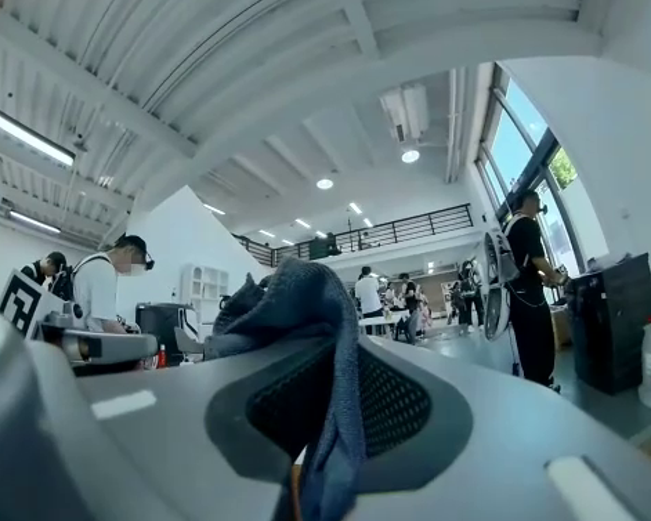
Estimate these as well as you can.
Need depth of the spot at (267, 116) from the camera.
1.40 metres
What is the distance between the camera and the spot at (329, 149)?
6.23 metres
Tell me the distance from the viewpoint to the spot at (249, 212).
9.15 metres
